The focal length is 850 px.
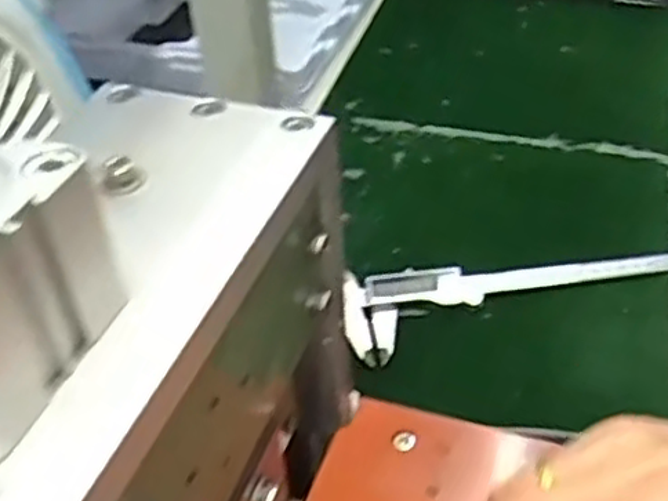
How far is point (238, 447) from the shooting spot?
0.25m

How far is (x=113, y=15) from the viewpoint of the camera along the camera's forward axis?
31.07 inches

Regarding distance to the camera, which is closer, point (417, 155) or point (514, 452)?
point (514, 452)

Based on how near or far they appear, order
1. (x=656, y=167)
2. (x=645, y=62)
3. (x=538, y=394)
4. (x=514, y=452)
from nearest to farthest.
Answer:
(x=514, y=452), (x=538, y=394), (x=656, y=167), (x=645, y=62)

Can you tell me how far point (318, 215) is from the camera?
27.0 centimetres

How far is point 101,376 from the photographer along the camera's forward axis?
190 mm

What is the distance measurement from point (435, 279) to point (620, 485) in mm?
309

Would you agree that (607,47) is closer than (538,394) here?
No

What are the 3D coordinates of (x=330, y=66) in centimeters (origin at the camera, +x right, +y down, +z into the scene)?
(-0.2, -16.0, 74.9)

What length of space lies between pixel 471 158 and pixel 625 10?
0.33 metres

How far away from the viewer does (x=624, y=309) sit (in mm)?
528

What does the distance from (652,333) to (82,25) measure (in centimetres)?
57.4

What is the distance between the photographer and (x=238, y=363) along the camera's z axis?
0.784ft

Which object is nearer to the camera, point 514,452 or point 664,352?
point 514,452

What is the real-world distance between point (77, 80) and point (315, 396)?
0.848 ft

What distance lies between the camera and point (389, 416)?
339 millimetres

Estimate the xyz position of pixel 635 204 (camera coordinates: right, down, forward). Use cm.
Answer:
(23.0, -3.4, 63.1)

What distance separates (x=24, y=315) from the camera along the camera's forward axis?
0.557 feet

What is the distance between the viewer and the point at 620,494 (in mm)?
231

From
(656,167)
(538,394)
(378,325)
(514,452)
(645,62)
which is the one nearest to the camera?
(514,452)

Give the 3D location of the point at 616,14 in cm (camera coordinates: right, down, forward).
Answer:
(29.1, -24.2, 86.4)

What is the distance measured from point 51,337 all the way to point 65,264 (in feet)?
0.05

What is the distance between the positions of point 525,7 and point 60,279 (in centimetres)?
76.9
